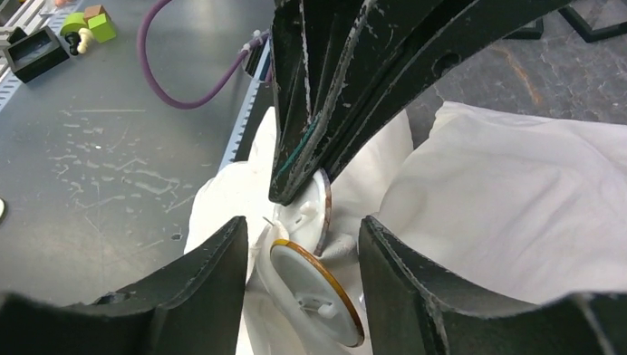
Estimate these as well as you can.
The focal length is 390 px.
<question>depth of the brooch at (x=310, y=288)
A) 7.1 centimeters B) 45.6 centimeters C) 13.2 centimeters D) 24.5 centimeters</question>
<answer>C</answer>
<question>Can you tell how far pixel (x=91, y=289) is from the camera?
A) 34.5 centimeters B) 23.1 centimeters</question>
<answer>A</answer>
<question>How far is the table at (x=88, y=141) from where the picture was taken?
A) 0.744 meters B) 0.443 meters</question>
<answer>B</answer>
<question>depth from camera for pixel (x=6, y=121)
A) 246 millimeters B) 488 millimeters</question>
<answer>B</answer>
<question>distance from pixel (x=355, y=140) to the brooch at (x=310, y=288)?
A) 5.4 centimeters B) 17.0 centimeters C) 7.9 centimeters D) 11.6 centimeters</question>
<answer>A</answer>
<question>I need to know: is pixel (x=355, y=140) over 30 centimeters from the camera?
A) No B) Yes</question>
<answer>A</answer>
